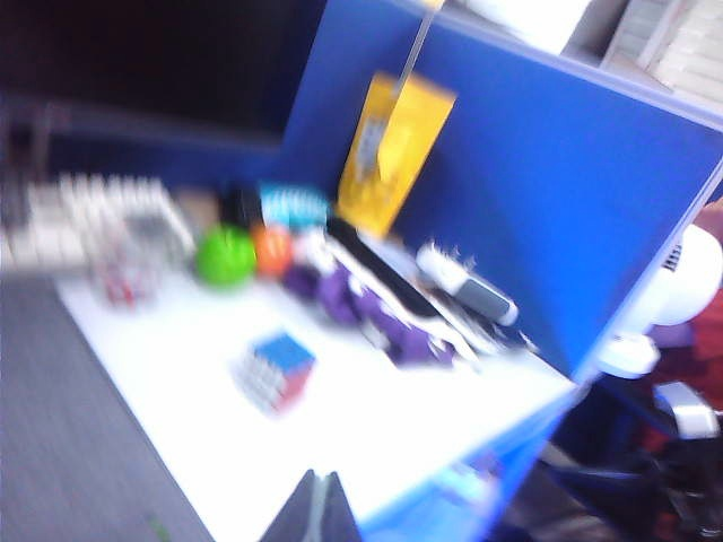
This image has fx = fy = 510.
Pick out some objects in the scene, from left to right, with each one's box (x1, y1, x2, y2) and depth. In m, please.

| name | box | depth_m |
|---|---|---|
| gray mat | [0, 280, 211, 542] | 0.387 |
| white keyboard | [0, 174, 194, 274] | 0.625 |
| black monitor | [0, 0, 324, 143] | 0.640 |
| green ball | [195, 226, 256, 287] | 0.678 |
| rubik's cube | [236, 333, 315, 412] | 0.520 |
| orange ball | [252, 226, 293, 278] | 0.747 |
| yellow bag | [337, 0, 455, 236] | 0.926 |

